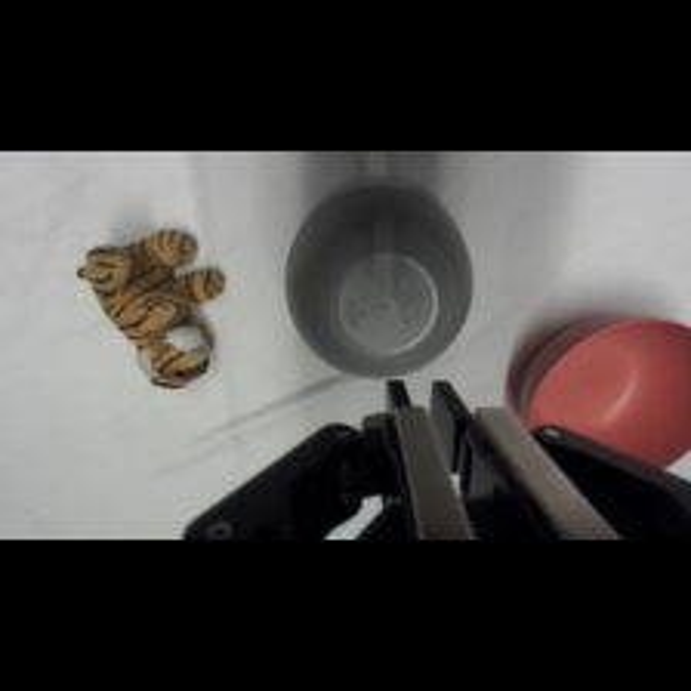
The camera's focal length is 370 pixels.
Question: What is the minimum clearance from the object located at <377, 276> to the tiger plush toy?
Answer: 63 mm

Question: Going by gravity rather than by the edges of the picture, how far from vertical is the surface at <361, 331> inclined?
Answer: 87°

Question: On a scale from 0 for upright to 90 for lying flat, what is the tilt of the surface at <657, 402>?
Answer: 42°

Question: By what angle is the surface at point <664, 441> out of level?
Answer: 66°

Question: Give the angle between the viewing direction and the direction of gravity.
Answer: 21°

